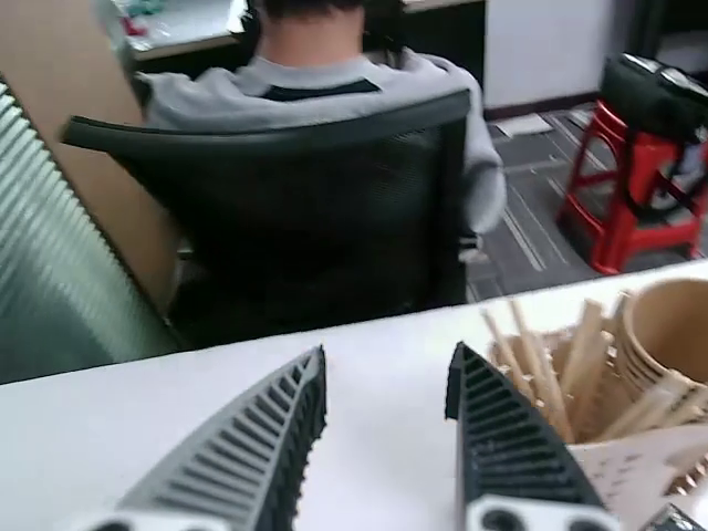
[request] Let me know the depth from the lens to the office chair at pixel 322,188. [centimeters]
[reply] Roughly 60 cm.
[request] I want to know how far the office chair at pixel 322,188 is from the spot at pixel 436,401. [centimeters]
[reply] Roughly 28 cm.
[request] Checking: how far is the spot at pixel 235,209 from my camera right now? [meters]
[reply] Roughly 0.62 m.
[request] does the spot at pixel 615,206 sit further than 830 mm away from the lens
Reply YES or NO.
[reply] YES.
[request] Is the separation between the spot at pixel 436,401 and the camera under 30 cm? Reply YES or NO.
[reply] NO.
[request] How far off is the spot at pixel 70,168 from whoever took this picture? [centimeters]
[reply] Roughly 83 cm.
